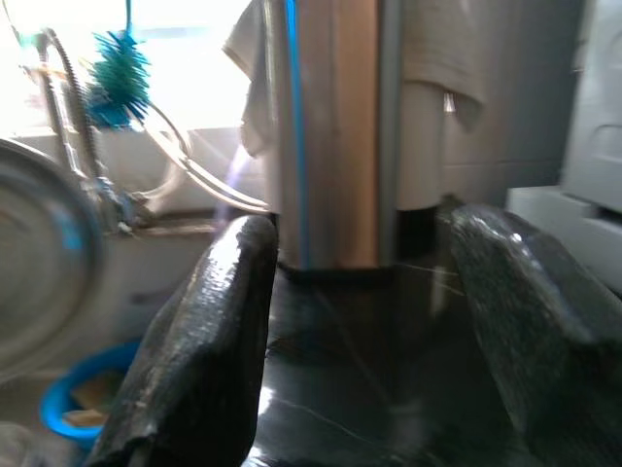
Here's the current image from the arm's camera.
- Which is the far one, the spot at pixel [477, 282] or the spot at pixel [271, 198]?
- The spot at pixel [271, 198].
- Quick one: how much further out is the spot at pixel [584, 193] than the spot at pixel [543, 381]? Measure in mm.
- 328 mm.
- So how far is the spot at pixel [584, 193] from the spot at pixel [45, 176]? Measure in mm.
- 486 mm.
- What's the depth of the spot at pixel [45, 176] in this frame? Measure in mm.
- 289 mm.
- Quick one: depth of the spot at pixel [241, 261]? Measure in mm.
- 69 mm.
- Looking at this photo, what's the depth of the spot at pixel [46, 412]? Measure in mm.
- 453 mm.
